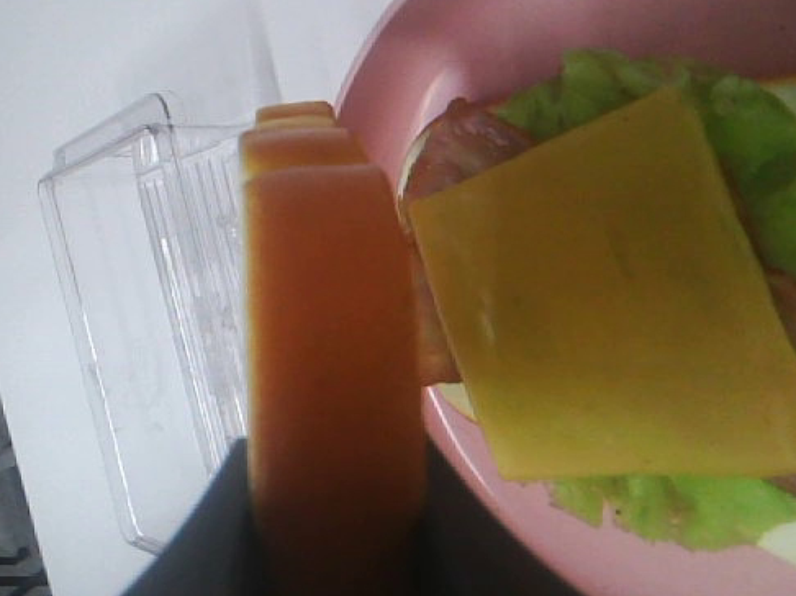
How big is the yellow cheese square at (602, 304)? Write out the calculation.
Actual span ≈ 8.0 cm
Edges: (538, 146), (672, 473)
Apparent span = √((672 − 538)² + (473 − 146)²) = 353 px
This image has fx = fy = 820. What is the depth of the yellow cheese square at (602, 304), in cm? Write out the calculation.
Distance = focal length × actual span ÷ apparent span = 820 × 8.0 ÷ 353 = 18.6 cm
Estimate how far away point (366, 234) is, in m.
0.087
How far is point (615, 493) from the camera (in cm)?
20.3
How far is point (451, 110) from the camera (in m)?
0.213
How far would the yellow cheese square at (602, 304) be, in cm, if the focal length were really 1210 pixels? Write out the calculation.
Distance = focal length × actual span ÷ apparent span = 1210 × 8.0 ÷ 353 = 27.4 cm
